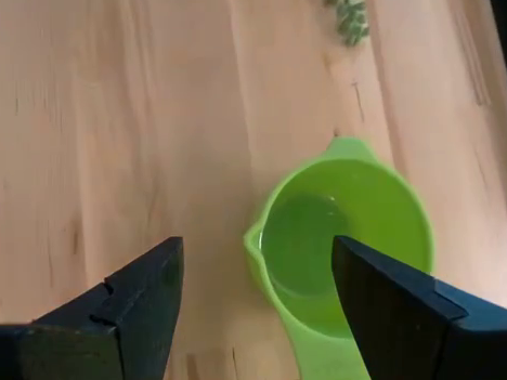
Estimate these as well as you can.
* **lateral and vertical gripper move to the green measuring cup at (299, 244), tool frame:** 28 millimeters to the right and 39 millimeters down.
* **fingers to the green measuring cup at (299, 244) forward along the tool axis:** 73 millimeters.
